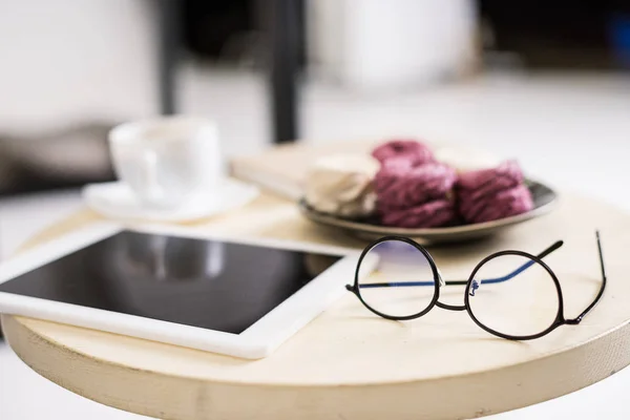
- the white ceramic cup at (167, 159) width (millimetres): 85
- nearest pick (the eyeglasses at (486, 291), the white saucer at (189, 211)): eyeglasses
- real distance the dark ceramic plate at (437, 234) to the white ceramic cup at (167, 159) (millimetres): 229
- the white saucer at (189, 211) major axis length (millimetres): 135
